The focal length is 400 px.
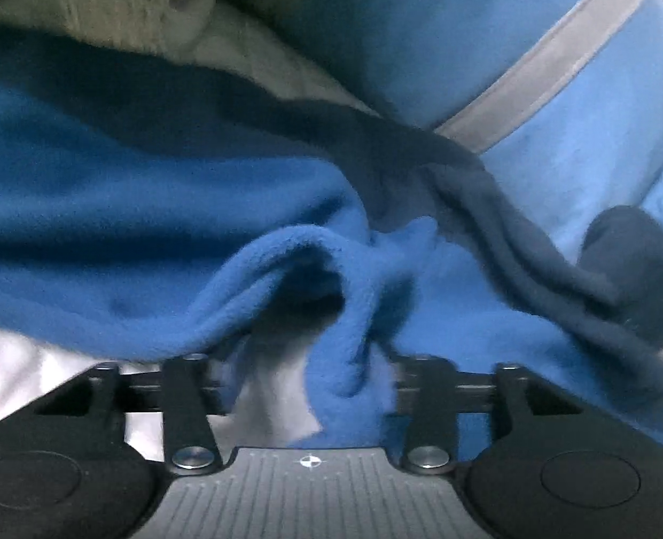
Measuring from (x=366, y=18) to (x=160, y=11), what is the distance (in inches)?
6.36

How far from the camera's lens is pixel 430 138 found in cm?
27.9

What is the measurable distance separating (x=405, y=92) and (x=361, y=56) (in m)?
0.049

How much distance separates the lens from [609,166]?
0.291 meters

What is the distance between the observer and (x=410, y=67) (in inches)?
11.43

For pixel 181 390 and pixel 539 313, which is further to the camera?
pixel 539 313

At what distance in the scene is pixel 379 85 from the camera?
313 millimetres

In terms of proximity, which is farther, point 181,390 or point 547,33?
point 547,33

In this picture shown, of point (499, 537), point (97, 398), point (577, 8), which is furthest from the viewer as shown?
point (577, 8)

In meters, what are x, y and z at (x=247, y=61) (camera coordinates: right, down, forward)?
(-0.062, -0.157, 0.264)

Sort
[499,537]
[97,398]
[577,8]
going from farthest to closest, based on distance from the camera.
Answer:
1. [577,8]
2. [97,398]
3. [499,537]

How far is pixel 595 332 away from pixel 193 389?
28.5 cm

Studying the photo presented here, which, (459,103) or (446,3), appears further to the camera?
(459,103)

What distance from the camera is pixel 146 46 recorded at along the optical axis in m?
0.208

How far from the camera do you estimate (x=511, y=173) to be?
0.318 metres

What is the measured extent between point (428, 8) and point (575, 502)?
1.051 ft

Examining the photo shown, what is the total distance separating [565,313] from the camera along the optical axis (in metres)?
0.250

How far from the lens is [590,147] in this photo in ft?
0.937

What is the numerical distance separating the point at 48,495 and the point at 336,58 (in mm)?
349

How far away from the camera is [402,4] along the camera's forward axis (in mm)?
257

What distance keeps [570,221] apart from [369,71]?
0.231 m

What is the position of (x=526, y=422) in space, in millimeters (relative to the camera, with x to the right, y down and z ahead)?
(39, 31, 68)

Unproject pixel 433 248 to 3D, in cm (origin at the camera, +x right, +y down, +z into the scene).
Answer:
(5.8, -1.2, 22.1)
